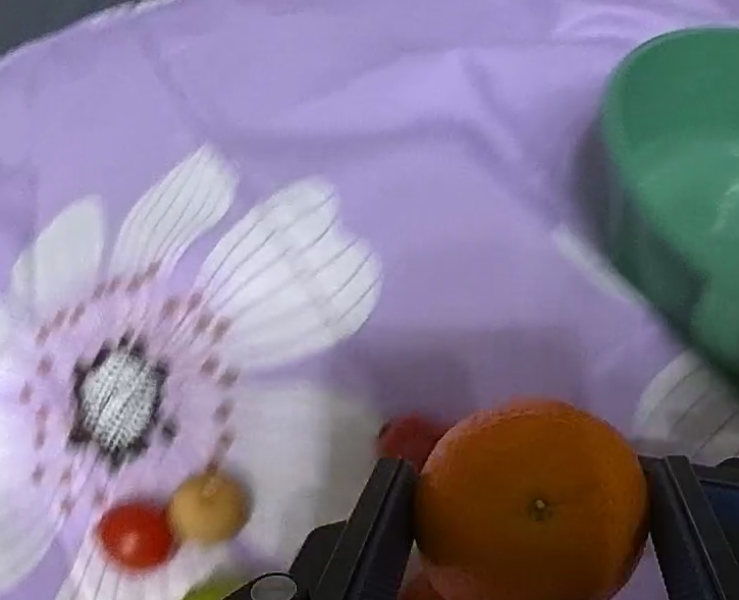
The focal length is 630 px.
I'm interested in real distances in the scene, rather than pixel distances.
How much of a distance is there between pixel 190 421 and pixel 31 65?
1.207ft

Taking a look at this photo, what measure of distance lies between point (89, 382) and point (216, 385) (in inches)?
2.12

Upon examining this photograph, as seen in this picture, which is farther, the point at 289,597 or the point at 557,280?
the point at 557,280

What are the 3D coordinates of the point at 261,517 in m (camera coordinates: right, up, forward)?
(-0.042, -0.077, 0.215)

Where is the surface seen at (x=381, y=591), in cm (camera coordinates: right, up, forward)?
(0.0, -4.4, 8.9)

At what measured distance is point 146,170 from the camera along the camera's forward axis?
0.31 m

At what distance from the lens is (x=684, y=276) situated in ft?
0.59

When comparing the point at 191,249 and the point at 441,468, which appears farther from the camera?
the point at 191,249

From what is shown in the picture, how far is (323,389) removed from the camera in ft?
0.77

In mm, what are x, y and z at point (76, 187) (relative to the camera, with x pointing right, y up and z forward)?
(-167, 60, 322)

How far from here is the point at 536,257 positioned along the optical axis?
237mm

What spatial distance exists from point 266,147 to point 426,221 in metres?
0.11

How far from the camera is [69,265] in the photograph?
0.27 meters

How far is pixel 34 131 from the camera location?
14.56 inches

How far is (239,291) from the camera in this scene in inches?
9.77

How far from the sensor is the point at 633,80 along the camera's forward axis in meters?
0.24

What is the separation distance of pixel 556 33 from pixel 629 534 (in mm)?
353

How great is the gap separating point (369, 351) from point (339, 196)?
7.0cm

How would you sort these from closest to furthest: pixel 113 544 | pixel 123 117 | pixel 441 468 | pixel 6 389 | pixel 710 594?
pixel 710 594 → pixel 441 468 → pixel 113 544 → pixel 6 389 → pixel 123 117

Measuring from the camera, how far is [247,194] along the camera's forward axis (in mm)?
272

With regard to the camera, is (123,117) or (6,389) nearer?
(6,389)

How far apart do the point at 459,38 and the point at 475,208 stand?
0.576ft

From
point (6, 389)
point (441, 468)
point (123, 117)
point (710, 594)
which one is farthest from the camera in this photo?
point (123, 117)
